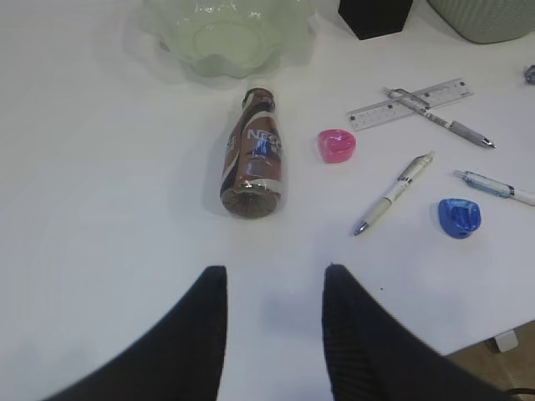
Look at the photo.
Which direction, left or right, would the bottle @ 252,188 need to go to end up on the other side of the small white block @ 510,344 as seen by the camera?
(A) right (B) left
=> A
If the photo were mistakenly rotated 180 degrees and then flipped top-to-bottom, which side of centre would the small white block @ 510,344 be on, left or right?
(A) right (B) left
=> B
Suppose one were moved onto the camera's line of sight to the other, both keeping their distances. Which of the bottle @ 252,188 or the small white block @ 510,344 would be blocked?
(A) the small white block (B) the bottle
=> A
